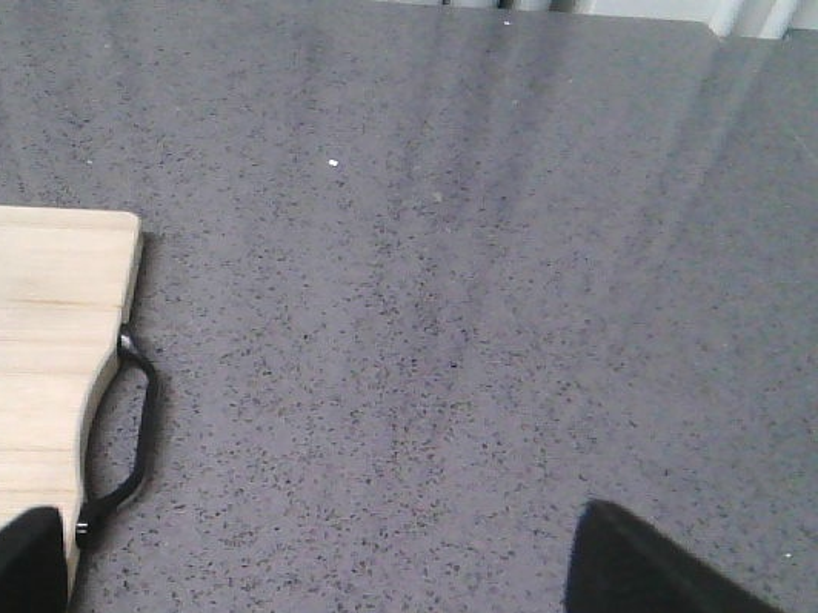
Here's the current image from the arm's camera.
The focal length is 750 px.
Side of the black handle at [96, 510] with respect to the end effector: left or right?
left
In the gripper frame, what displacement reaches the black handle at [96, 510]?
9.1 cm left, then 9.1 cm down, then 15.8 cm forward
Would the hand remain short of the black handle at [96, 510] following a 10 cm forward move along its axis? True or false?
true
